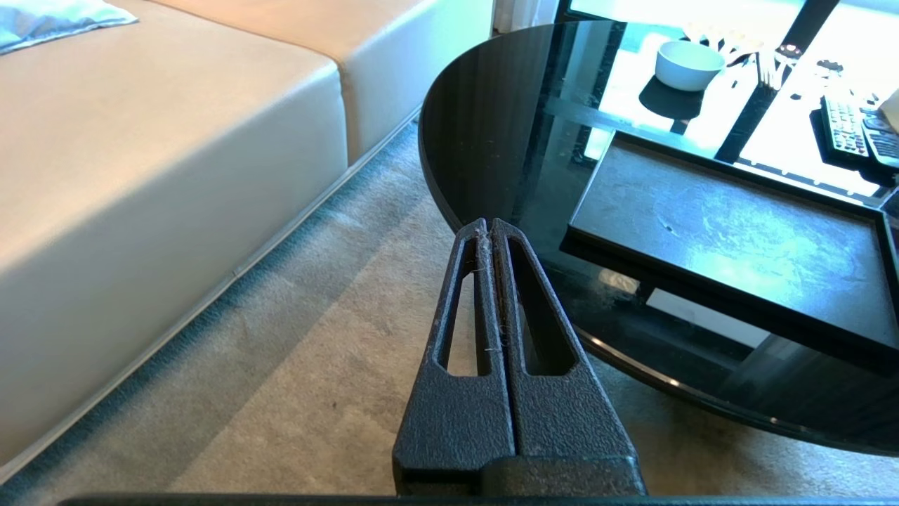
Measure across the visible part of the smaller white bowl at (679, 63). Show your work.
Real size ≈ 10.4 cm
Edges: (657, 58), (717, 73)
Size in pixels = √((717 − 657)² + (73 − 58)²) = 62 px
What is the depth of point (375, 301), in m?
1.020
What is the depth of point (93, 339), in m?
0.636
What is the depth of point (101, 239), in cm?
58.3
